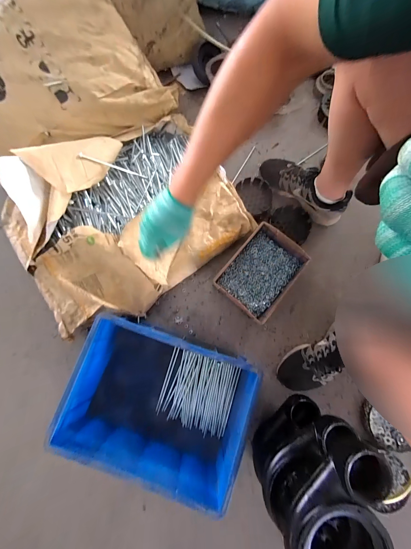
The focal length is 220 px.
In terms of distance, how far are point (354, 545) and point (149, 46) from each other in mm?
1319

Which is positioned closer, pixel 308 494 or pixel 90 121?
pixel 308 494

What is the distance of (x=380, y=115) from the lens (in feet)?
1.054

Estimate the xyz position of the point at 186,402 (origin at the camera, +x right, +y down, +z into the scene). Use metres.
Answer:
(-0.051, 0.342, 0.580)

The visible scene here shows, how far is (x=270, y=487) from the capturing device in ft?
1.328

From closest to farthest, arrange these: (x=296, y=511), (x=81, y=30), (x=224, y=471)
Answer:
1. (x=296, y=511)
2. (x=224, y=471)
3. (x=81, y=30)

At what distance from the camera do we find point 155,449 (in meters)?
0.538

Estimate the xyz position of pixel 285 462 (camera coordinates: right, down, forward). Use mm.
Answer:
(152, 359, 413)

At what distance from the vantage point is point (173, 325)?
0.637 m

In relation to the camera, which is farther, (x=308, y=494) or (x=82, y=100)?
(x=82, y=100)

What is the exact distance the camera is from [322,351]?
0.552m

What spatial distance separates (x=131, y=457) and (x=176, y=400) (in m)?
0.150

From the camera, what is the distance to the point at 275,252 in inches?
25.45

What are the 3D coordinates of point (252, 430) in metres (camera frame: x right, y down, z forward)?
(0.125, 0.413, 0.576)

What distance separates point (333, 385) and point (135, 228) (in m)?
0.702

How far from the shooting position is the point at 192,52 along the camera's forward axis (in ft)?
2.451

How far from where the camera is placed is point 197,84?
80.9 cm

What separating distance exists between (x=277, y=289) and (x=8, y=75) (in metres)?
0.860

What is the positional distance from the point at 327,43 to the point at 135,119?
59.4 cm

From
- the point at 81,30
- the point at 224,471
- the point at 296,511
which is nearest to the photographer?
the point at 296,511

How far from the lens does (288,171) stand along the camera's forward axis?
649mm

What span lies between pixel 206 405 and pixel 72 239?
22.13 inches

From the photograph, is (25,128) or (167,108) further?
(167,108)
